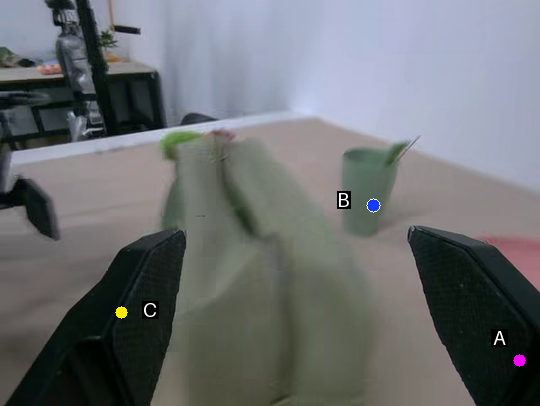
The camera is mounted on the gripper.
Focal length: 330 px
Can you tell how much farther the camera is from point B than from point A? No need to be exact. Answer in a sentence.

Subtracting the depth of point A from that of point B gives 14 inches.

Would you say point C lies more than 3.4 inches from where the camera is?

no

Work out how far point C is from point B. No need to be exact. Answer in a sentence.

As the crow flies, point C to point B is 15 inches.

